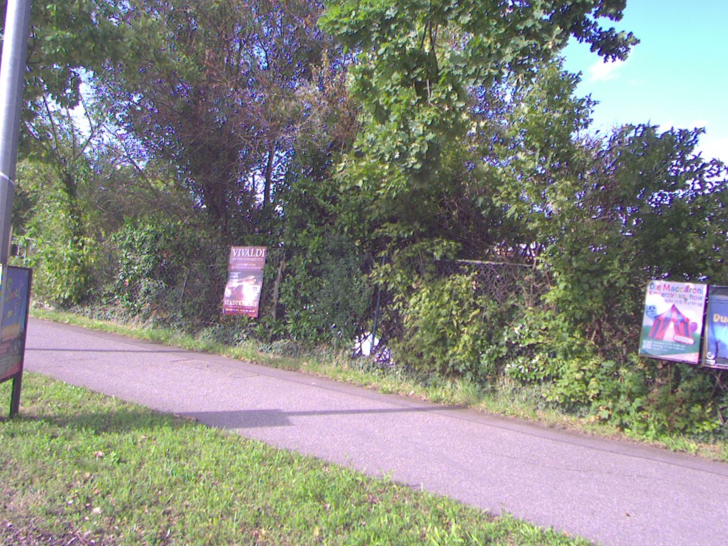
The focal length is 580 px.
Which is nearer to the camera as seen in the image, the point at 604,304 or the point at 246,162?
the point at 604,304

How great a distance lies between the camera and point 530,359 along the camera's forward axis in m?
7.30

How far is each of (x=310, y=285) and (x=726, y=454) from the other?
19.6 ft

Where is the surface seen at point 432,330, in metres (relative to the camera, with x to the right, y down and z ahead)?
(0.92, 0.75, 7.71)

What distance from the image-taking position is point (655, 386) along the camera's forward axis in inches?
271

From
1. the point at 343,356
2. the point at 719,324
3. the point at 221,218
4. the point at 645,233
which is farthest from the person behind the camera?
the point at 221,218

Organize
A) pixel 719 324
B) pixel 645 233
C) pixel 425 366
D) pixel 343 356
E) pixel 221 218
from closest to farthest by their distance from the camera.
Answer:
pixel 719 324, pixel 645 233, pixel 425 366, pixel 343 356, pixel 221 218

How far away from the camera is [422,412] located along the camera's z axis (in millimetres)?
6709

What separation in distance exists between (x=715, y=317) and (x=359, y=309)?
15.1 ft

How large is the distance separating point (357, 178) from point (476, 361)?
282cm

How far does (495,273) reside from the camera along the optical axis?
28.6ft

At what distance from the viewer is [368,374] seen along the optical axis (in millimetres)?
8302

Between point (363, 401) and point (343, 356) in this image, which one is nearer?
point (363, 401)

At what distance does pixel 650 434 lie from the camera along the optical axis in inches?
246

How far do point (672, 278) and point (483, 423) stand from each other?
2830 millimetres

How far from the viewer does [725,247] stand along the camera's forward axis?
22.1 feet

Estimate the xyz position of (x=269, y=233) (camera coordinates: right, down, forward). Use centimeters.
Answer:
(-178, -69, 1081)

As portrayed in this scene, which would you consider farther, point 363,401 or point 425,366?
point 425,366

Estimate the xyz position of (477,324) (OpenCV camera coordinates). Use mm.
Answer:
(1463, 654, 7457)

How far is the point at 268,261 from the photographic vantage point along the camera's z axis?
10.1 meters

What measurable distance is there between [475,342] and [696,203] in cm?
301

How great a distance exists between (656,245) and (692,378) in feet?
6.15

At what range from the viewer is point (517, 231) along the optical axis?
8.12m
